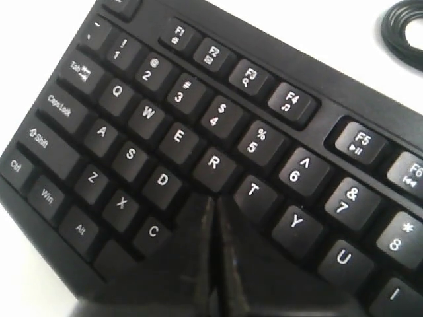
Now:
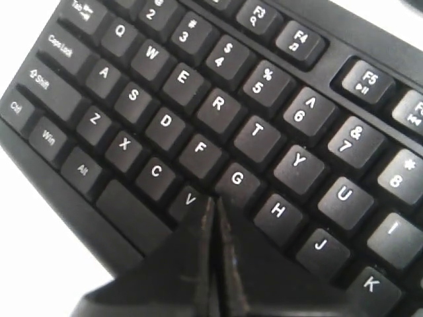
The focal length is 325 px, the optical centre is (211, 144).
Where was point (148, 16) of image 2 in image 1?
[144, 77]
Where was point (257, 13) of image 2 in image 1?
[249, 75]
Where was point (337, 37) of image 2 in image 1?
[328, 97]
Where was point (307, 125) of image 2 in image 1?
[303, 185]
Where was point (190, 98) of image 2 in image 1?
[186, 157]
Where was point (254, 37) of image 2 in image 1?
[247, 98]
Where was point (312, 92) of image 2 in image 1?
[306, 153]
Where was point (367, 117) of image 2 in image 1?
[363, 177]
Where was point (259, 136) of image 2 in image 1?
[255, 196]
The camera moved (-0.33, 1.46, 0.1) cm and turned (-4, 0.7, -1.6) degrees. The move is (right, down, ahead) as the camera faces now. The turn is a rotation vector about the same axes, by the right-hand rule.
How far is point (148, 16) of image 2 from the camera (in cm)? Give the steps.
Same point in image 1: (144, 77)
Lens distortion: small
With the camera's turn undone = (144, 77) rotated by (4, -0.7, 1.6) degrees = (141, 51)
Parallax in y = 51 − 16 = 35 px
Pixels from centre = 51 − 144 = -93 px
Depth = (focal length × move down − pixels from centre × move ahead) ÷ parallax = (325 × 1.46 − (-93) × 0.1) ÷ 35 = (474.5 − (-9.3)) ÷ 35 = 483.8 ÷ 35 = 13.8 cm
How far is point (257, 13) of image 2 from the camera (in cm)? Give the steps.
Same point in image 1: (249, 75)
Lens distortion: small
With the camera's turn undone = (249, 75) rotated by (4, -0.7, 1.6) degrees = (248, 52)
Parallax in y = 52 − 13 = 39 px
Pixels from centre = 52 − 144 = -92 px
Depth = (focal length × move down − pixels from centre × move ahead) ÷ parallax = (325 × 1.46 − (-92) × 0.1) ÷ 39 = (474.5 − (-9.2)) ÷ 39 = 483.7 ÷ 39 = 12.4 cm
